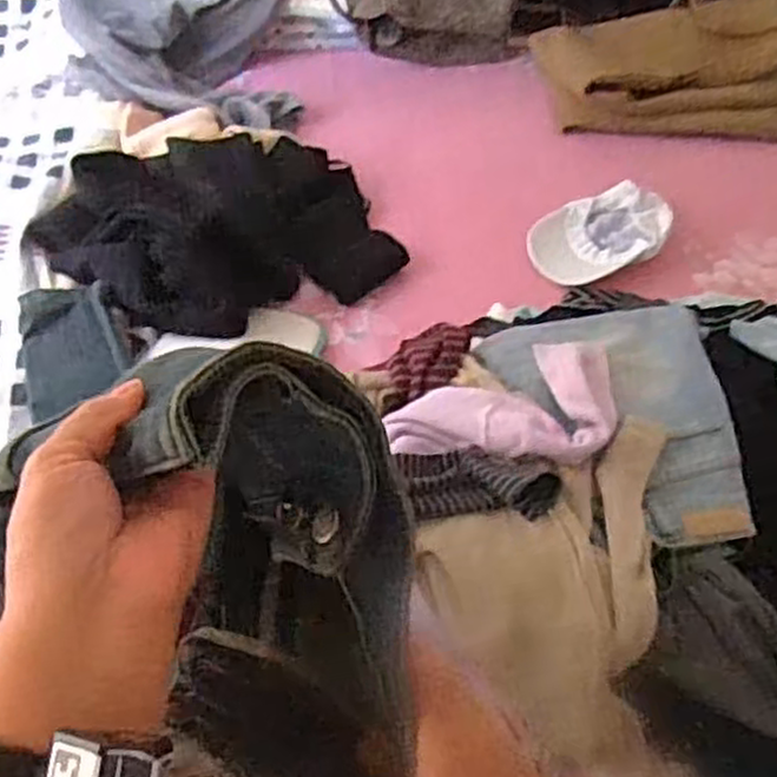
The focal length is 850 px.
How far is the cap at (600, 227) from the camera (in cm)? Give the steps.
Opposite edges: (532, 267), (671, 208)
Physical size ≈ 23.9 cm
Size in the image = sqrt((671 - 532)^2 + (267 - 208)^2) = 151 px
Depth = focal length * physical size / size in the image = 850 * 23.9 / 151 = 134.5 cm
